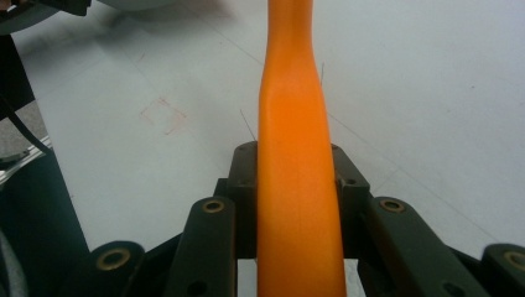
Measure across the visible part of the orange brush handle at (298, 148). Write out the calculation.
Actual span ≈ 2.1 cm
Endpoints: (259, 148), (329, 148)
Span in pixels = 329 − 259 = 70 px
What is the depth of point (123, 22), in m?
0.336
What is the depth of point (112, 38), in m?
0.322
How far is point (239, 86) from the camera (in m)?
0.244
